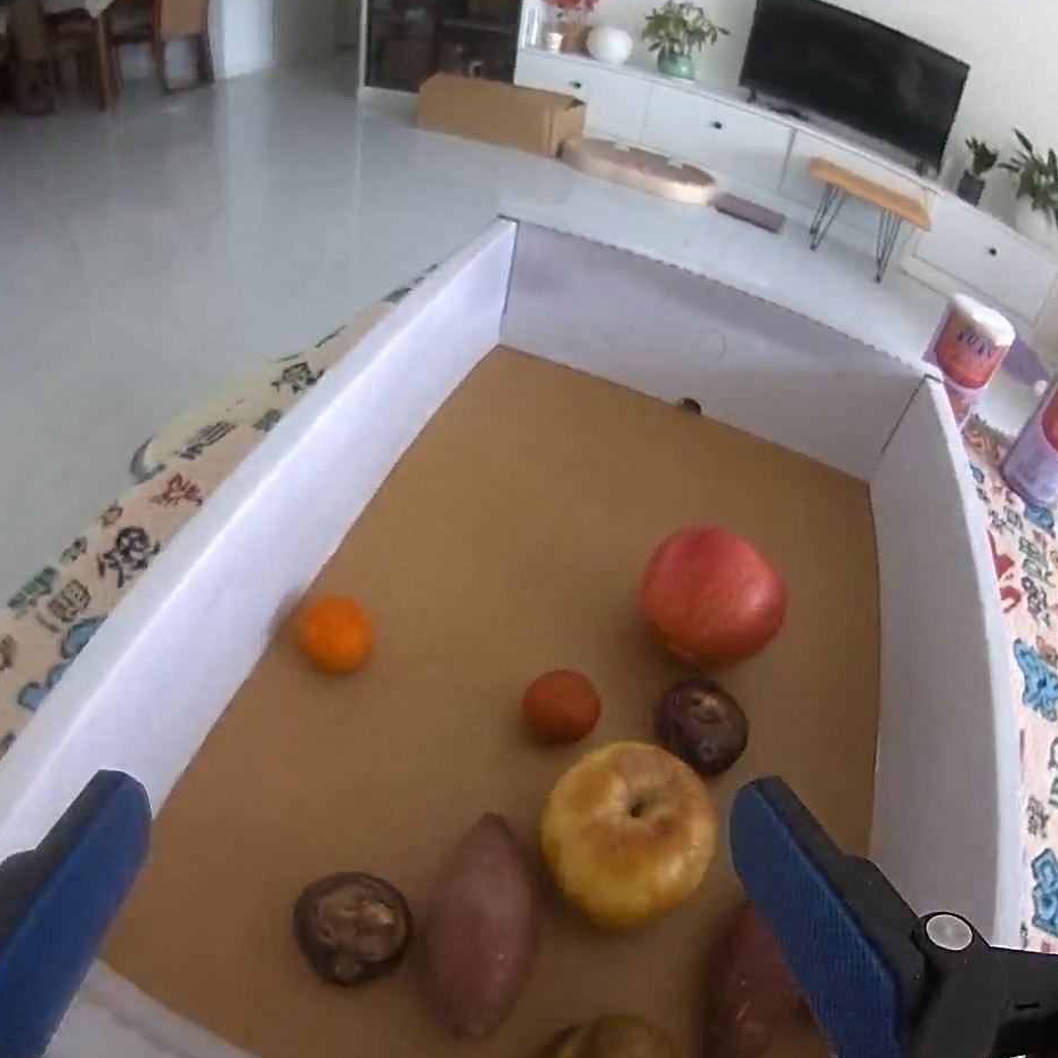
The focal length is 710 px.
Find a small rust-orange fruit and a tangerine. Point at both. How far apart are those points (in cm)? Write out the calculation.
Small rust-orange fruit: pixel (559, 705), depth ≈ 27.2 cm
Tangerine: pixel (335, 635), depth ≈ 29.3 cm
Gap in the image plane ≈ 9.4 cm
Depth gap = 29.3 - 27.2 = 2.1 cm
Straight-line distance = √(gap in the image plane² + depth gap²) = √(9.4² + 2.1²) = 9.6 cm
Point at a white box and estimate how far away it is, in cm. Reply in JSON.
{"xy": [218, 555], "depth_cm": 22.7}
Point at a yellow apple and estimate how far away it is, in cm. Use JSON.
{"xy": [628, 832], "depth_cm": 21.7}
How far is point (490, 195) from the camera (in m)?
2.09
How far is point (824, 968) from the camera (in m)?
0.07
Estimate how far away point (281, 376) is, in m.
0.44
